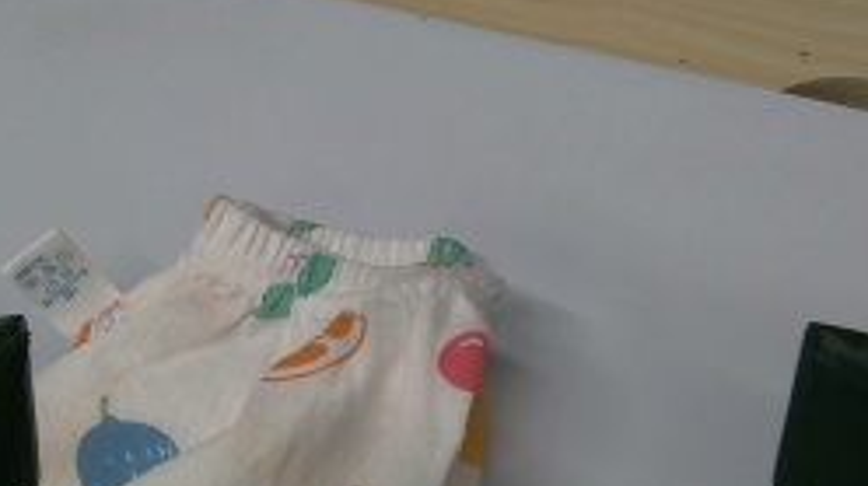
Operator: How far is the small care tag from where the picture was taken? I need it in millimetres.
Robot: 219
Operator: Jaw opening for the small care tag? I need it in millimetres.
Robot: 27
